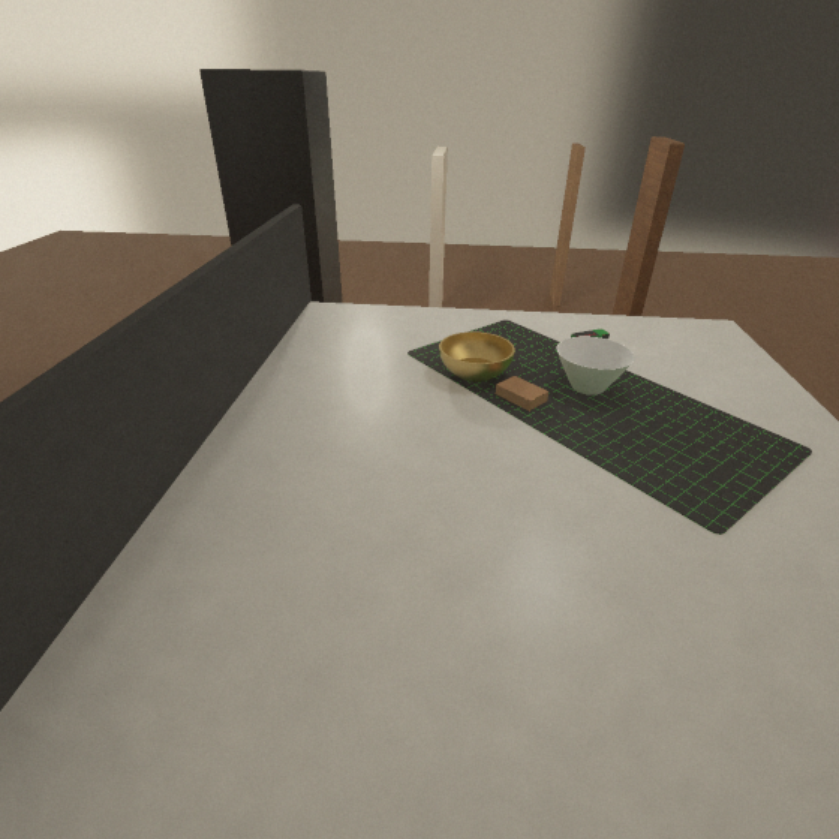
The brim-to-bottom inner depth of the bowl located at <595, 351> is 0.065 m.
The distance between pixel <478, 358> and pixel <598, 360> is 0.216 m.
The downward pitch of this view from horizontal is 33°.
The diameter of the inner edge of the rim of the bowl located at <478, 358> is 0.127 m.
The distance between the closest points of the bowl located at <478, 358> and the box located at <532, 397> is 0.019 m.
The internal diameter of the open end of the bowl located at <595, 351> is 0.125 m.
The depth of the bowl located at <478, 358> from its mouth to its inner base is 0.043 m.
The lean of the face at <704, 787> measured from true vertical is 90°.
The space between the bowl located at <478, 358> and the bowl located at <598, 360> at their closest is 0.073 m.
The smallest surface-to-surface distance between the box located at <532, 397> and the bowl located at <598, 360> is 0.051 m.
